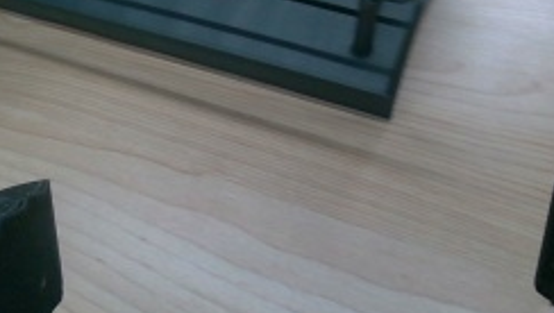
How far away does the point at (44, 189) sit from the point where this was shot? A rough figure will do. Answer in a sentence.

The camera is 0.08 m from the point at (44, 189).

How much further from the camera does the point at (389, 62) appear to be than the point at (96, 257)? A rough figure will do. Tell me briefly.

Around 0.03 m deeper.

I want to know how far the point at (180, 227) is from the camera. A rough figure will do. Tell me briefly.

Roughly 0.19 m from the viewpoint.

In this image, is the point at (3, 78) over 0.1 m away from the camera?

yes

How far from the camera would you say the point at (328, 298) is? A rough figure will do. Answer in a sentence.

I'd estimate 0.17 m.

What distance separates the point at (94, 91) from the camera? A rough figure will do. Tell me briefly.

Roughly 0.23 m.

